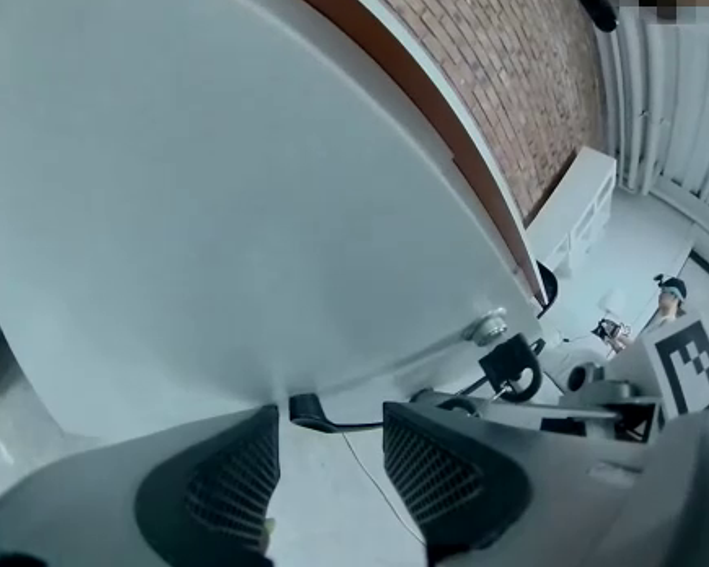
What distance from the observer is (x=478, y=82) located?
2.668 ft

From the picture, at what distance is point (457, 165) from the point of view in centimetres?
35.2

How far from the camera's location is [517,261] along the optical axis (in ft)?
2.07

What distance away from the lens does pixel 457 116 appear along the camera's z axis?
0.742 feet

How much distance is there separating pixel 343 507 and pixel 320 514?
0.07 meters

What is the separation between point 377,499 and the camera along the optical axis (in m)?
0.57

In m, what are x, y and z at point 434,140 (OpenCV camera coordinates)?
(0.108, -0.189, 0.299)

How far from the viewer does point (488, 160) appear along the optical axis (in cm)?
28.0

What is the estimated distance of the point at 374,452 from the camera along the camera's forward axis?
0.70m

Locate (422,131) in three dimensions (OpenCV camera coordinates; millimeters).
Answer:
(89, -193, 284)

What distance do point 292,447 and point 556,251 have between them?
1.81 m

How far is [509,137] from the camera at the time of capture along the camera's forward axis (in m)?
1.06

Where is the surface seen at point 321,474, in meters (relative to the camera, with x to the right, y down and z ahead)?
(-0.075, 0.503, 0.542)

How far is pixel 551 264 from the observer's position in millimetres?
1486

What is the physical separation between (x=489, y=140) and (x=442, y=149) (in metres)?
1.01
